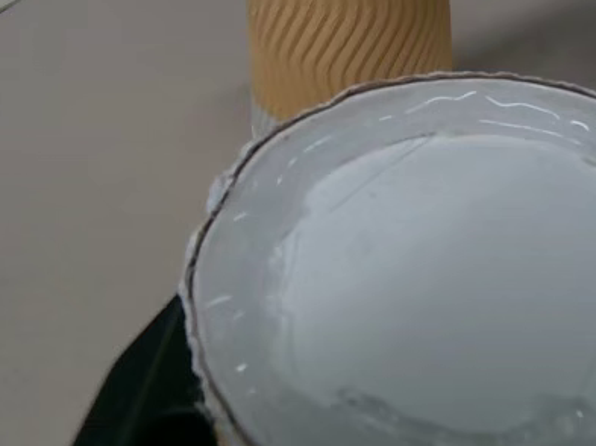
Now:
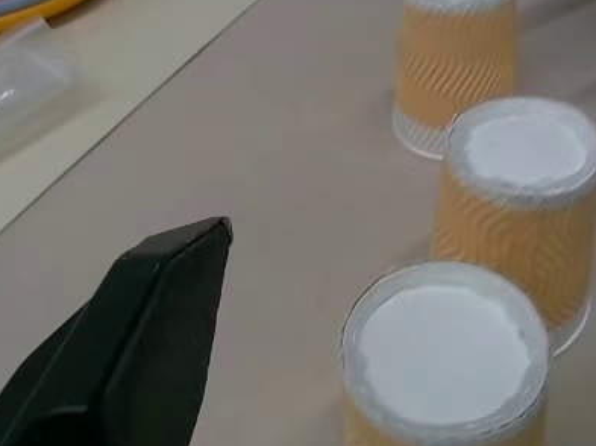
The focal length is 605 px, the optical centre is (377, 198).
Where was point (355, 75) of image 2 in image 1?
[203, 60]
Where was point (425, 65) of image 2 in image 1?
[287, 14]
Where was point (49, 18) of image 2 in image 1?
out of view
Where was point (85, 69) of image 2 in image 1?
out of view
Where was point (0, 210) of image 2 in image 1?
out of view
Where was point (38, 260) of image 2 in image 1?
out of view
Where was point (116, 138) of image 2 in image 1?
out of view
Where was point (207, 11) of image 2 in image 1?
out of view
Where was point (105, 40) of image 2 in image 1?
out of view
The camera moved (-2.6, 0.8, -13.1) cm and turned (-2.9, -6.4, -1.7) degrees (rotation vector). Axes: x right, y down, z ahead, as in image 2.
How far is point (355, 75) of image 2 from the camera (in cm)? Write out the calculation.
In image 1: (203, 60)
Lens distortion: small
With the camera's turn undone = (203, 60) rotated by (2.9, 6.4, 1.7) degrees = (277, 27)
Parallax in x = 277 − 355 = -78 px
Pixels from centre = 277 − 377 = -100 px
Depth = (focal length × move right − pixels from centre × move ahead) / parallax = (605 × (-2.6) − (-100) × (-13.1)) / (-78) = (-1573 − 1310) / (-78) = -2883 / (-78) = 37.0 cm
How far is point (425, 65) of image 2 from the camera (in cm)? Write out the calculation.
In image 1: (287, 14)
Lens distortion: small
With the camera's turn undone = (287, 14) rotated by (2.9, 6.4, 1.7) degrees = (360, -20)
Parallax in y = -20 − 65 = -85 px
Pixels from centre = -20 − 198 = -218 px
Depth = (focal length × move down − pixels from centre × move ahead) / parallax = (605 × 0.8 − (-218) × (-13.1)) / (-85) = (484 − 2855.8) / (-85) = -2371.8 / (-85) = 27.9 cm
